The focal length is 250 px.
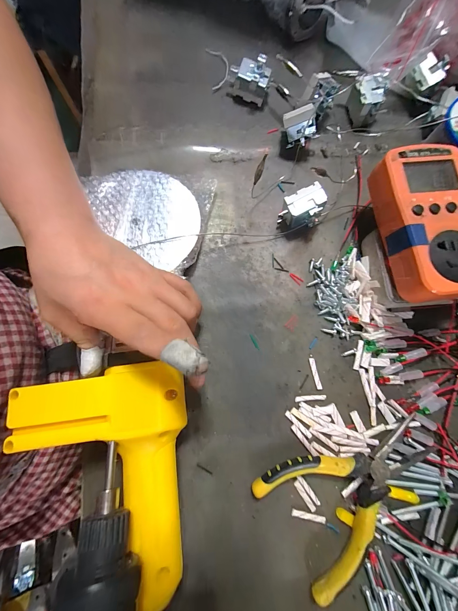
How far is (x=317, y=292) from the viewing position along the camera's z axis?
0.244 metres

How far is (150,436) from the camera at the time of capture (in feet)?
0.555

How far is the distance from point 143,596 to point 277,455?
0.123 meters

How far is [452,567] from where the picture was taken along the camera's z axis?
7.96 inches

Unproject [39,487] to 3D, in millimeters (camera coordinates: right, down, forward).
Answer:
(-200, 192, 264)

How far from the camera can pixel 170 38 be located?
0.993 feet

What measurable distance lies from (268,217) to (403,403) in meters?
0.219

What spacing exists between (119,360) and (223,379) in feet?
0.305

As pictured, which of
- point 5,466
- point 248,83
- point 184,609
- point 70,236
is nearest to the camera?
point 70,236

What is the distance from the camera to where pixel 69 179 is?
0.182 metres

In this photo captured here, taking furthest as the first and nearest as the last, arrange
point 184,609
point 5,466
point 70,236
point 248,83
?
point 248,83 > point 5,466 > point 184,609 > point 70,236

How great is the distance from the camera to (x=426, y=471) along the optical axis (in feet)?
0.714

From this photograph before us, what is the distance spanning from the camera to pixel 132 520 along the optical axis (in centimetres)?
16.3

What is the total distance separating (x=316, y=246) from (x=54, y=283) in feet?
0.755

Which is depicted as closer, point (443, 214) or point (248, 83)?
point (443, 214)

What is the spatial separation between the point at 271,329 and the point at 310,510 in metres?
0.154

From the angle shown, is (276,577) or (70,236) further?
(276,577)

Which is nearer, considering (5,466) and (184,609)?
(184,609)

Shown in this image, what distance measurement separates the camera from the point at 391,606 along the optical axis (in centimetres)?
18.9

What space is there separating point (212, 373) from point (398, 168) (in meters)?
0.233

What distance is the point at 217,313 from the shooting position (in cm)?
23.9

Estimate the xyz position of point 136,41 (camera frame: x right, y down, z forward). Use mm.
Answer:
(-110, -315, 299)

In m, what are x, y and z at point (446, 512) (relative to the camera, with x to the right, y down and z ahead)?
(0.183, 0.175, 0.211)
